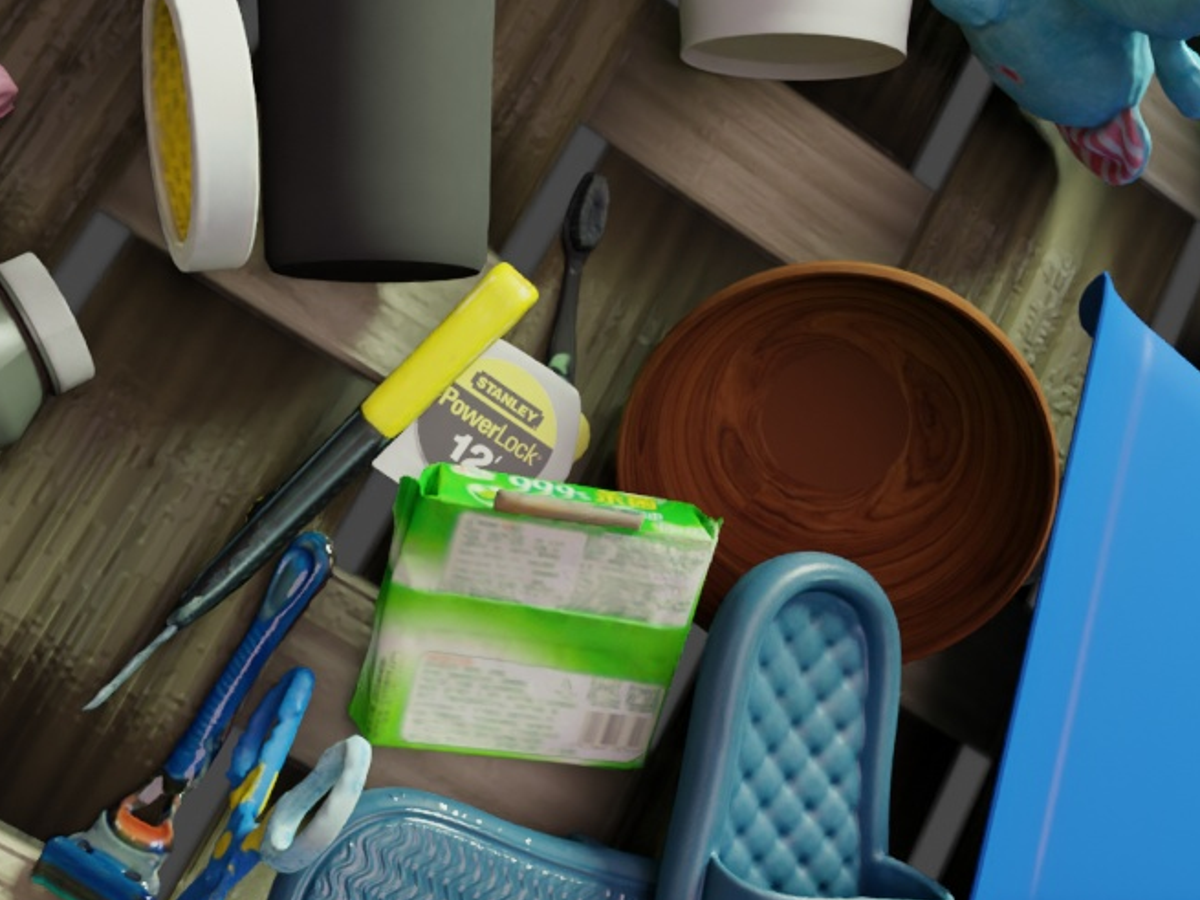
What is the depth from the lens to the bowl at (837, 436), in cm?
59.4
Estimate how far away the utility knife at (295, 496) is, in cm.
54.6
